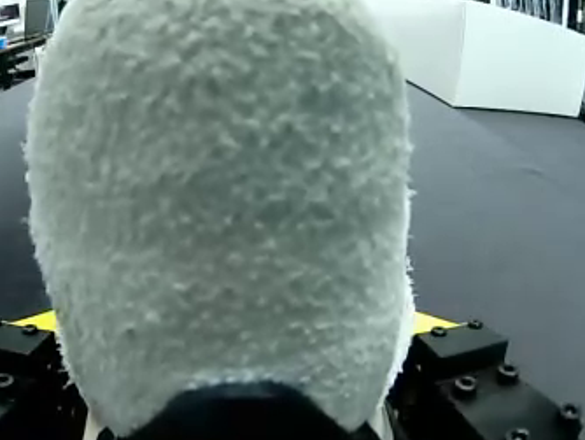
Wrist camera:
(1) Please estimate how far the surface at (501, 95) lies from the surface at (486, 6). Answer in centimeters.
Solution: 12.7cm
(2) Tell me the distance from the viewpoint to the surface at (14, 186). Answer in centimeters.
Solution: 20.8cm
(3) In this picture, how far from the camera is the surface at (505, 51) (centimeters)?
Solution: 40.1cm
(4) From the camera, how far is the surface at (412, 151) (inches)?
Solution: 11.9in
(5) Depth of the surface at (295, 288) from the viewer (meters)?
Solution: 0.056m
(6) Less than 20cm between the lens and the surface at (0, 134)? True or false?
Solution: false
